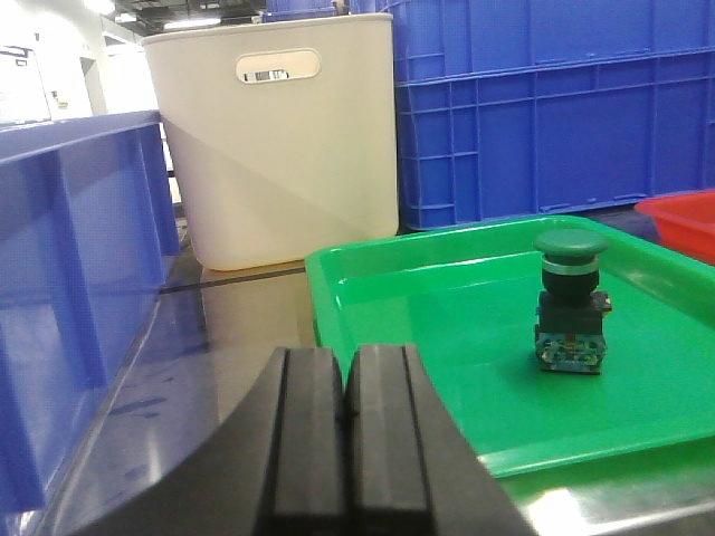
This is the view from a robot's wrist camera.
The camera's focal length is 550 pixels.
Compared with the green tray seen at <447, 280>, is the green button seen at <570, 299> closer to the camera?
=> yes
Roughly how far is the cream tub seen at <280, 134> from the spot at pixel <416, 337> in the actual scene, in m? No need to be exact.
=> 0.25 m
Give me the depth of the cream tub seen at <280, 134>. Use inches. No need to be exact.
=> 21 in
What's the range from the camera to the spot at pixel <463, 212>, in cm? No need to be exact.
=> 61 cm
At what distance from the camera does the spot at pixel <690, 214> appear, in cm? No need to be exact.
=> 53 cm
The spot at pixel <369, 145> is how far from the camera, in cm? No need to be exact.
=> 55 cm
